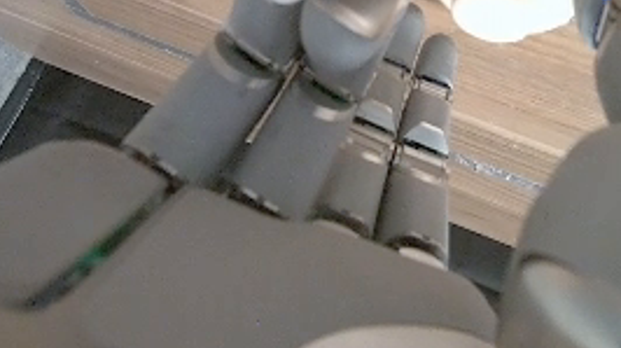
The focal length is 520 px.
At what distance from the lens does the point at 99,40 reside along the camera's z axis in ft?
1.572

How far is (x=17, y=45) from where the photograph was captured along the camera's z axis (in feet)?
2.175

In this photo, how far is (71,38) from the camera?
1.690 feet

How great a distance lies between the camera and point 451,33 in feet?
0.703

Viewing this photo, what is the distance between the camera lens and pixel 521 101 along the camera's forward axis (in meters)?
0.246

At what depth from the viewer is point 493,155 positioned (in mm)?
333

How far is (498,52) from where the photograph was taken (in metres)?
0.213

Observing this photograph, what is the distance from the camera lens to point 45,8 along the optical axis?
0.449 metres
